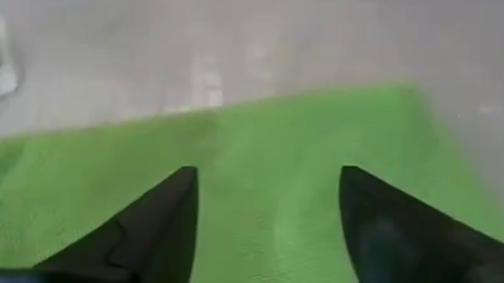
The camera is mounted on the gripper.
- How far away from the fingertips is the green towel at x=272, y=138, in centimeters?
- Looks like 11.4 cm.
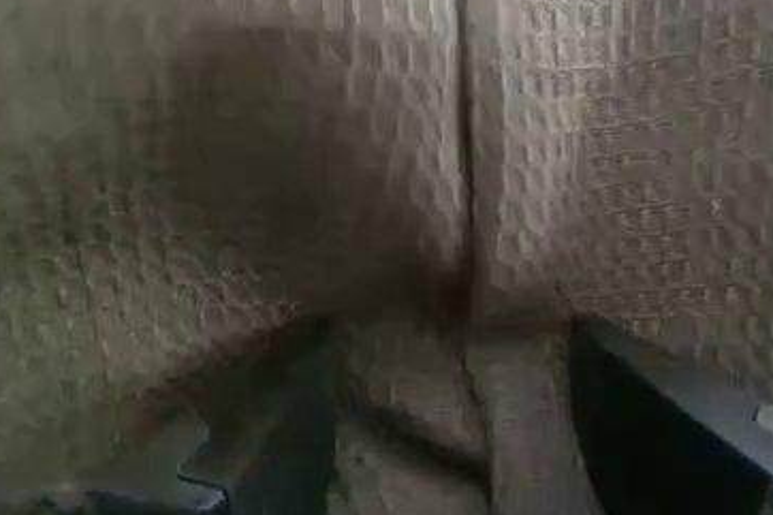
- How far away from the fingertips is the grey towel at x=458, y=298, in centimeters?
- Looks like 1.0 cm.
